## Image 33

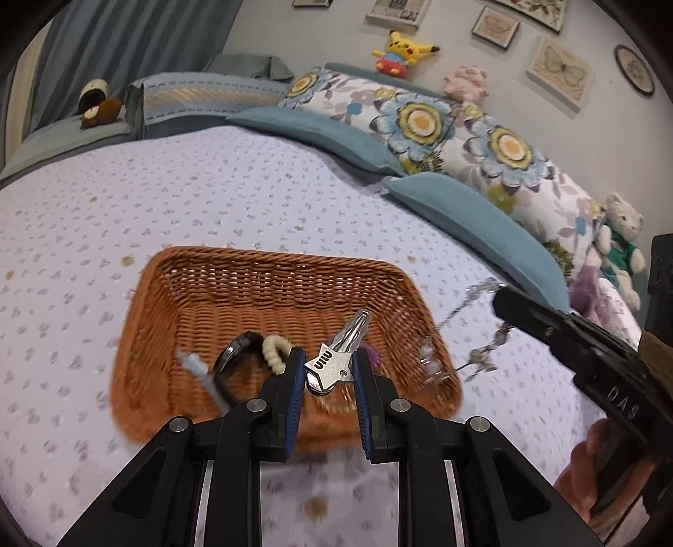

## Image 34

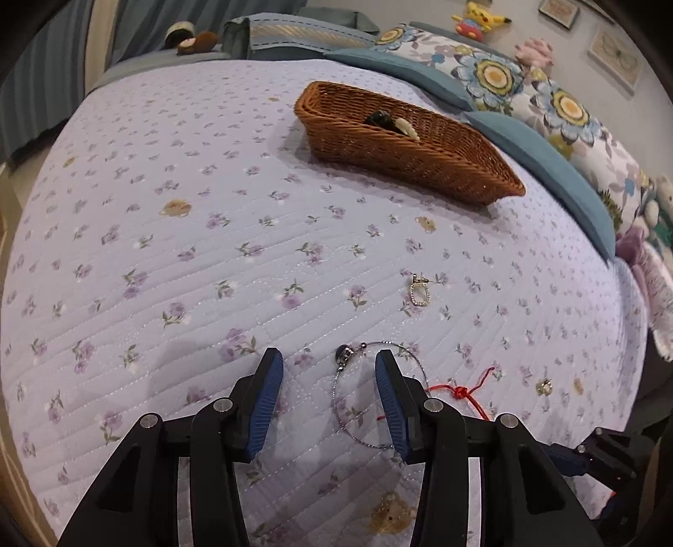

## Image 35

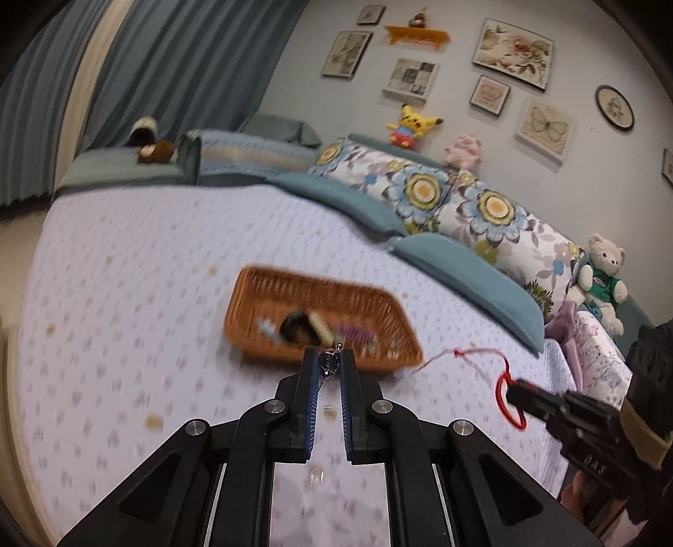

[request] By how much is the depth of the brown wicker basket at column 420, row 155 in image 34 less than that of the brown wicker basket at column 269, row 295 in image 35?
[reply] 22.8 centimeters
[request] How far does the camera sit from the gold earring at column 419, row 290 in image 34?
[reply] 17.5 centimeters
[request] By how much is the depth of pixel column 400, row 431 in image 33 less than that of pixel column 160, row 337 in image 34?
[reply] 3.6 centimeters
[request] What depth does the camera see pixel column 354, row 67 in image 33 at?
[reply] 88.5 centimeters
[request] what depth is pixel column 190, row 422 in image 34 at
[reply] 6.6 centimeters
